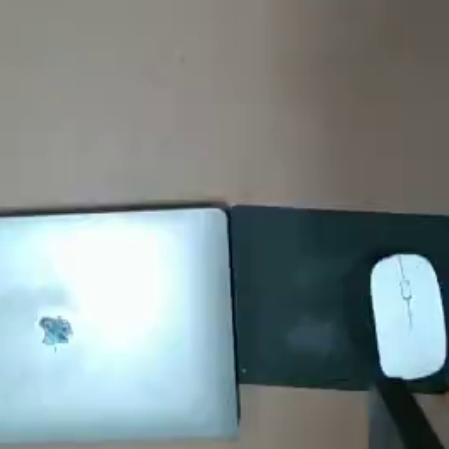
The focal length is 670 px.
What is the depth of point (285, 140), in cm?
55.6
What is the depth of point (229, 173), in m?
0.561
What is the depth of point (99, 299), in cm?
57.2
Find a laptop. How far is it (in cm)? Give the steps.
Position in the image: (87, 320)
Edges: (52, 215), (62, 441)
Span in pixels = √((62 − 52)² + (441 − 215)²) = 226 px
Physical span ≈ 20.7 cm
Distance = focal length × physical span / span in pixels = 670 × 20.7 / 226 = 61.4 cm
